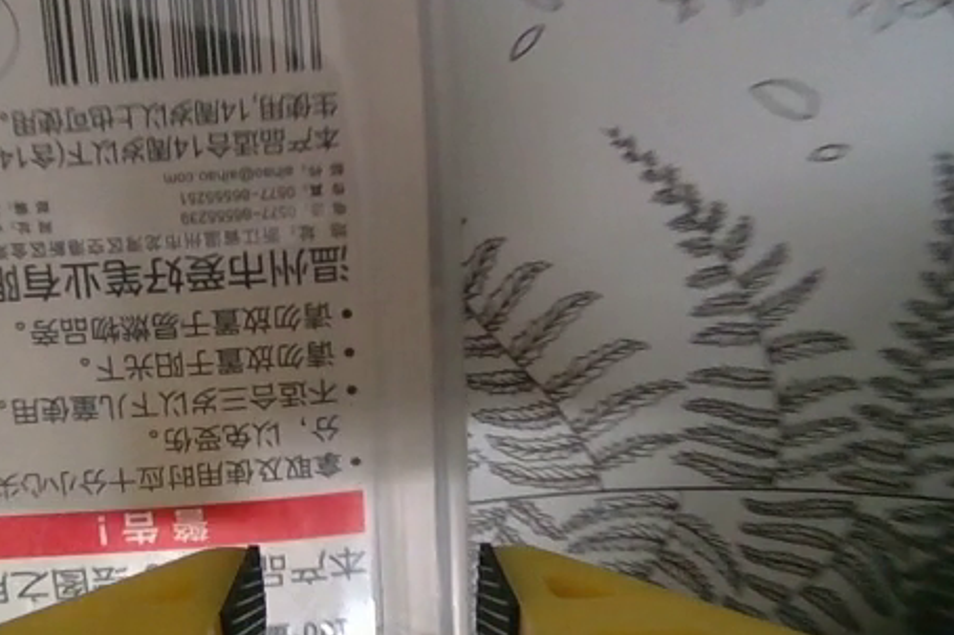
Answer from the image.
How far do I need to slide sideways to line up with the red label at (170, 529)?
left 2.8 centimeters
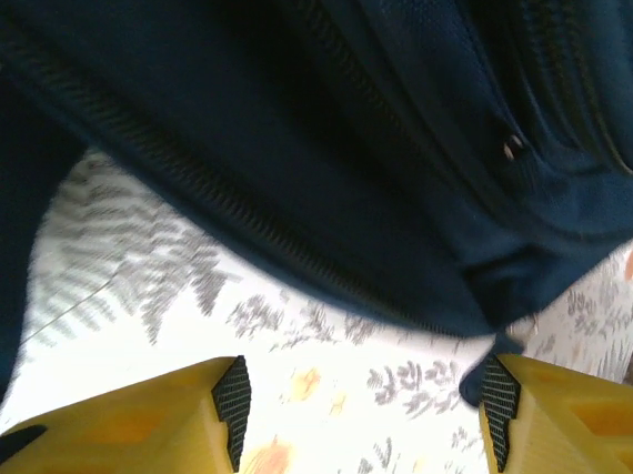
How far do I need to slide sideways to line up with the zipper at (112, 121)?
left 4.8 centimeters
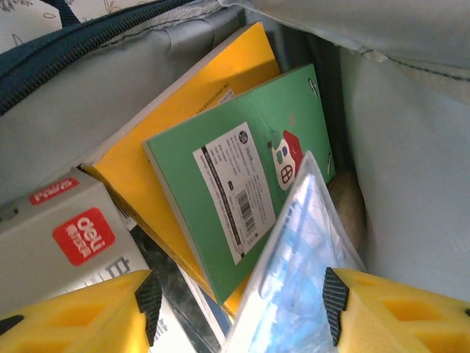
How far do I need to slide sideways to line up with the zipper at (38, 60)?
left 6.9 centimeters
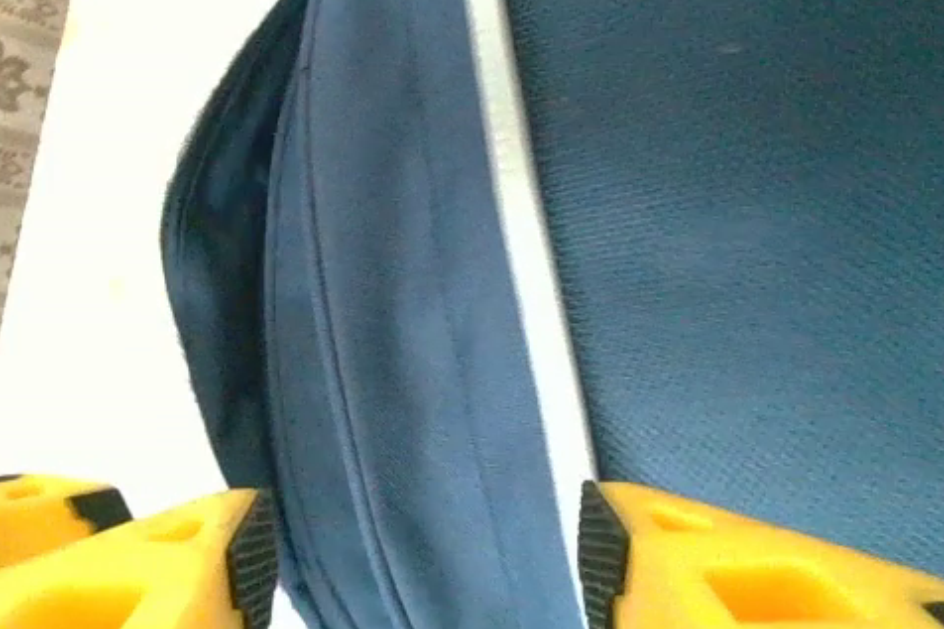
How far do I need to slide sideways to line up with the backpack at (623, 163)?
right 5.1 centimeters
